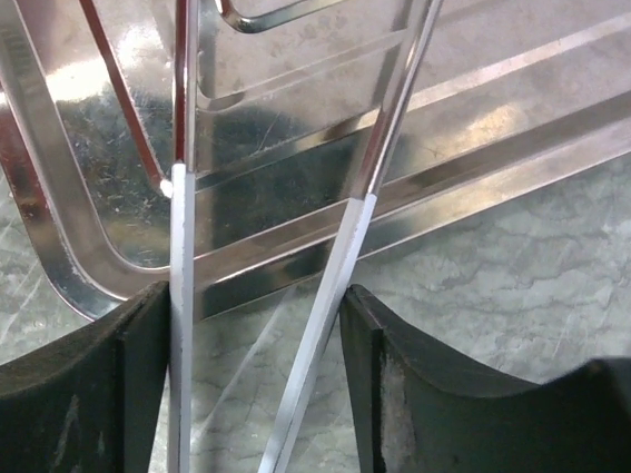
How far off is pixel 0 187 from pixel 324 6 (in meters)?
0.128

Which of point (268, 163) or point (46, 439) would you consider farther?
point (268, 163)

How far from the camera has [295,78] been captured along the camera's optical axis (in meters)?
0.166

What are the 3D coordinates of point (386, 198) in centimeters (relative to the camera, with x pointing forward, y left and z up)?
(16.8, -2.4, 1.3)

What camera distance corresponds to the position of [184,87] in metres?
0.161

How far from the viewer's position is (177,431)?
0.154 metres

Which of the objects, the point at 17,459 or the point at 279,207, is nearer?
the point at 17,459

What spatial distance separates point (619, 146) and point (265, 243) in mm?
122

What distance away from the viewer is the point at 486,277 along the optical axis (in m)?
0.173

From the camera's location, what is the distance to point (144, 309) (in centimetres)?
12.1

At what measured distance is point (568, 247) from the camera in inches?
6.95

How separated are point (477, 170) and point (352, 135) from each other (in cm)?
4.5

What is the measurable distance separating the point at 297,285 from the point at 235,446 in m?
0.059

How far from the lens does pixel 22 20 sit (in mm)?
155

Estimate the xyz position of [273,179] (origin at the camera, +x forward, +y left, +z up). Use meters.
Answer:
(0.165, 0.015, 0.019)

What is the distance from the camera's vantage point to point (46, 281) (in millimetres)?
157

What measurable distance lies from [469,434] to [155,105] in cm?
14.3

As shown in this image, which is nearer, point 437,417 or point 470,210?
point 437,417

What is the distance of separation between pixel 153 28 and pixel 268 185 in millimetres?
67

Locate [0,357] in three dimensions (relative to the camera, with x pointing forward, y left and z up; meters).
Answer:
(0.155, 0.108, -0.041)

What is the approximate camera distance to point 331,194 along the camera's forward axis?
0.167 m
